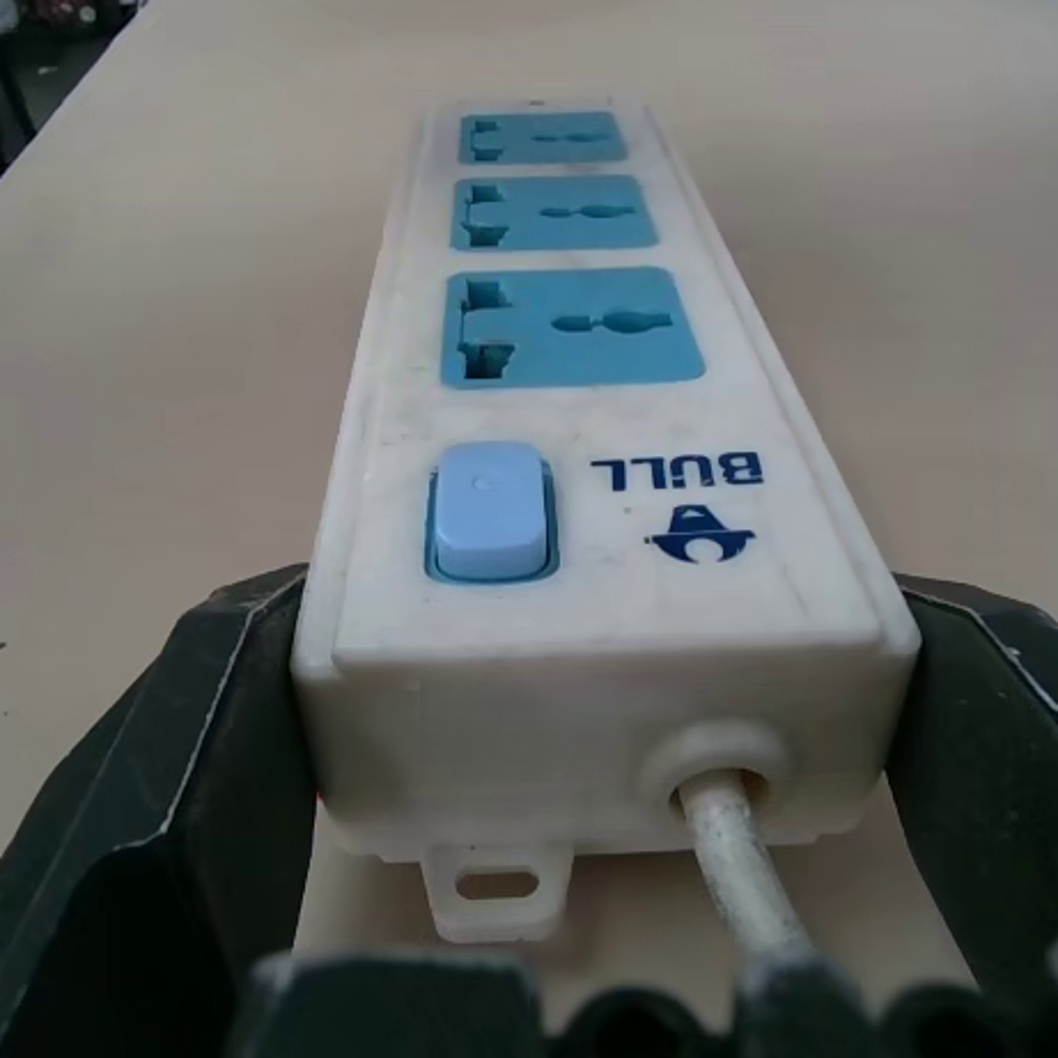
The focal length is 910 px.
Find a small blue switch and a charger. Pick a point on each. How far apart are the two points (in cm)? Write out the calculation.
Small blue switch: pixel (492, 529), depth ~ 8.4 cm
Charger: pixel (609, 623), depth ~ 7.9 cm
Offset across the image ~ 1.3 cm
Depth offset = 8.4 - 7.9 = 0.5 cm
Total distance = sqrt(offset across the image**2 + depth offset**2) = sqrt(1.3**2 + 0.5**2) = 1.4 cm
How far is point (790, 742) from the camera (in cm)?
8.3
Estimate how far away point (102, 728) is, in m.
0.07
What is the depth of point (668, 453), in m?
0.10
